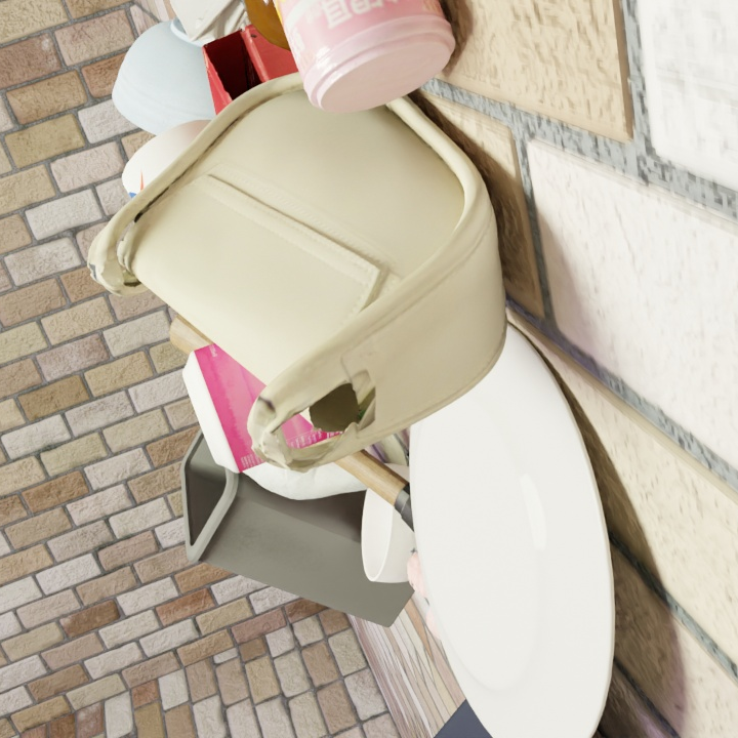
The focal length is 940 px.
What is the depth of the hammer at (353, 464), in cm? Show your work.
Opposite edges: (173, 321), (412, 507)
Physical span across the view: about 23.8 cm
Span in the image = sqrt((412 - 173)^2 + (507 - 321)^2) = 303 px
Depth = focal length * physical span / span in the image = 940 * 23.8 / 303 = 73.8 cm
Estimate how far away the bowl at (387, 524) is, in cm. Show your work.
Opposite edges: (388, 464), (388, 583)
Physical span across the view: about 10.5 cm
Span in the image = 583 - 464 = 119 px
Depth = focal length * physical span / span in the image = 940 * 10.5 / 119 = 82.9 cm
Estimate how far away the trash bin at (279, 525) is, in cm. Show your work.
Opposite edges: (183, 502), (410, 587)
Physical span across the view: about 24.8 cm
Span in the image = sqrt((410 - 183)^2 + (587 - 502)^2) = 242 px
Depth = focal length * physical span / span in the image = 940 * 24.8 / 242 = 96.3 cm
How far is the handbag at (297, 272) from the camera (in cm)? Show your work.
Opposite edges: (207, 124), (461, 397)
Physical span across the view: about 18.8 cm
Span in the image = sqrt((461 - 207)^2 + (397 - 124)^2) = 373 px
Depth = focal length * physical span / span in the image = 940 * 18.8 / 373 = 47.4 cm
